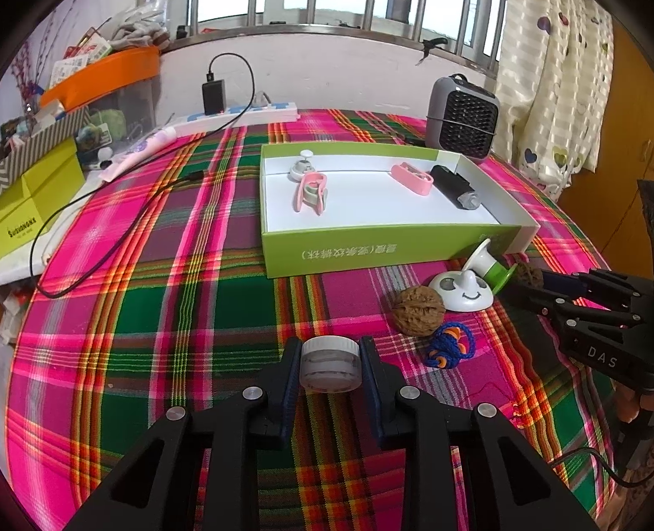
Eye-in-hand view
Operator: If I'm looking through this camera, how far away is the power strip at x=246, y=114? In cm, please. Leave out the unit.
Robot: 37.7
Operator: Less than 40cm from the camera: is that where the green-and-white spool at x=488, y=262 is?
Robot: Yes
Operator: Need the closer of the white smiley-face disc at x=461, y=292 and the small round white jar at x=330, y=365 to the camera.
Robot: small round white jar
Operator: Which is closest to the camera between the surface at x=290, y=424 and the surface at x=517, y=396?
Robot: surface at x=290, y=424
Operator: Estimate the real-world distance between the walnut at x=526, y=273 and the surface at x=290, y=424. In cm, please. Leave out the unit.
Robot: 18.5
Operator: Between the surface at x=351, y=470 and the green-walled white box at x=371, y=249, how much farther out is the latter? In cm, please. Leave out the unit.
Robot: 6.8
